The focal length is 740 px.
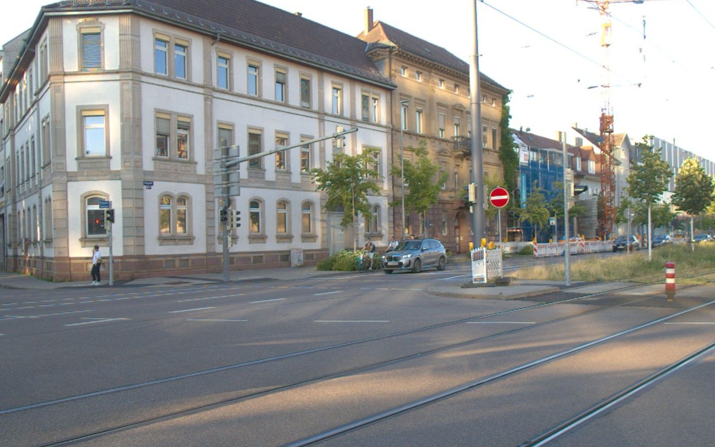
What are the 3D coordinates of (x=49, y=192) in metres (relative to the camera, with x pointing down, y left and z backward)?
(-1.48, 15.48, -36.76)

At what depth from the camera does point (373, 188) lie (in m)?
43.5

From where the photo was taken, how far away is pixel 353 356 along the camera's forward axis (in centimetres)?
966

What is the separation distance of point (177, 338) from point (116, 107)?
24.7 m

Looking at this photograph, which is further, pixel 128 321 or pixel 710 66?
pixel 710 66

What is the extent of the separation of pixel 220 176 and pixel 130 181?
4231 mm

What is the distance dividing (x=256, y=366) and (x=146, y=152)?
27.9 metres

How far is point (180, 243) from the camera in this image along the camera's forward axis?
120 ft

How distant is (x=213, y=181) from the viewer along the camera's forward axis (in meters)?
38.6

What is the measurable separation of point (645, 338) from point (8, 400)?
8384mm

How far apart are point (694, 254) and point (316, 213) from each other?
70.4 ft

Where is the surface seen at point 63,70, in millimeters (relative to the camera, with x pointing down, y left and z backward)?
(-6864, 13840, -34565)

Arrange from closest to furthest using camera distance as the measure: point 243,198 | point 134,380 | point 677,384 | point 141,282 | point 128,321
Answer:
point 677,384 → point 134,380 → point 128,321 → point 141,282 → point 243,198

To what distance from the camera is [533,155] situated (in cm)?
7399

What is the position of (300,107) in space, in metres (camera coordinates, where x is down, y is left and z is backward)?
(-6.81, 3.53, -45.47)

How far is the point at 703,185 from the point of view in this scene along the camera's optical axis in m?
42.1

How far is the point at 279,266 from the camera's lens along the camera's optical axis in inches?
1700

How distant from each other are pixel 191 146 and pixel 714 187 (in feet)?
95.2

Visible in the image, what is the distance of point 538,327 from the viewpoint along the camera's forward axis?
12295 mm

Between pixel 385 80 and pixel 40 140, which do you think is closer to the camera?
pixel 40 140

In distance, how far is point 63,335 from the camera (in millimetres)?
13237

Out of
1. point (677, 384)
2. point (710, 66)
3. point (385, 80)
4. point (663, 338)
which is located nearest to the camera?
point (677, 384)

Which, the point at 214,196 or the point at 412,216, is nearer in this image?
the point at 214,196
